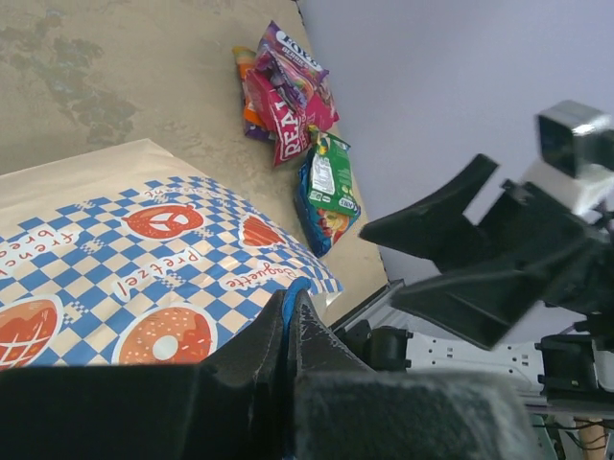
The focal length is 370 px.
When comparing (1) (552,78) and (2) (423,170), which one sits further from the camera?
(2) (423,170)

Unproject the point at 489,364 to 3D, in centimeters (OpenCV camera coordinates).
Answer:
(26.5, 19.6, 55.1)

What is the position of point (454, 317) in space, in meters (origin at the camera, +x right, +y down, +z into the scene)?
(0.095, 0.056, 0.247)

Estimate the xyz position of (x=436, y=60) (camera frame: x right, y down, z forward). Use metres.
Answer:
(0.255, -0.354, 0.760)

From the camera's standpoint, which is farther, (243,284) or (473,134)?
(473,134)

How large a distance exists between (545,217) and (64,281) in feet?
1.00

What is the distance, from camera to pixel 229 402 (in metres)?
0.04

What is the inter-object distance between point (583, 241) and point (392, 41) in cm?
72.7

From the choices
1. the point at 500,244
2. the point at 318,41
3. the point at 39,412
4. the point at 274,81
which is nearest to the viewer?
the point at 39,412

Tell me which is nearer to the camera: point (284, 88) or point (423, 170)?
point (284, 88)

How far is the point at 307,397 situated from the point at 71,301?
0.703ft

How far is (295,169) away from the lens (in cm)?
74.0

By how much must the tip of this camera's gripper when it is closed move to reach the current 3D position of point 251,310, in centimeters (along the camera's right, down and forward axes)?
(-2.7, 2.0, 7.2)

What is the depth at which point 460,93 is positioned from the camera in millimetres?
747

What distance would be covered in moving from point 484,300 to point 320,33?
857mm

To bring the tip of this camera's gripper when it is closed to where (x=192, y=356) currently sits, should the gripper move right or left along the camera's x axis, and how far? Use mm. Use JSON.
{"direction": "left", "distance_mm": 53}

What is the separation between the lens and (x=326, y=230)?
2.270ft

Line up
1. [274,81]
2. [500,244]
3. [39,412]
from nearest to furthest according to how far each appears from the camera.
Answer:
[39,412]
[500,244]
[274,81]

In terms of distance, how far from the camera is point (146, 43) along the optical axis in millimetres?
555

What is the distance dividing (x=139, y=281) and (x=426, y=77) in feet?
2.45

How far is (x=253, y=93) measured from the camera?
59.6 cm

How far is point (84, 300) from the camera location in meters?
0.20

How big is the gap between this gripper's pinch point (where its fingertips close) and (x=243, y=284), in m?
0.10

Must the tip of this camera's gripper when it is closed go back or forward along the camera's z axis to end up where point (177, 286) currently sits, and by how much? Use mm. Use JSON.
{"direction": "forward", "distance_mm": 75}

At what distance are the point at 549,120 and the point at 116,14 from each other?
0.57 m

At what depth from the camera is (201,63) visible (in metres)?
0.62

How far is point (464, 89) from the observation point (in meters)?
0.74
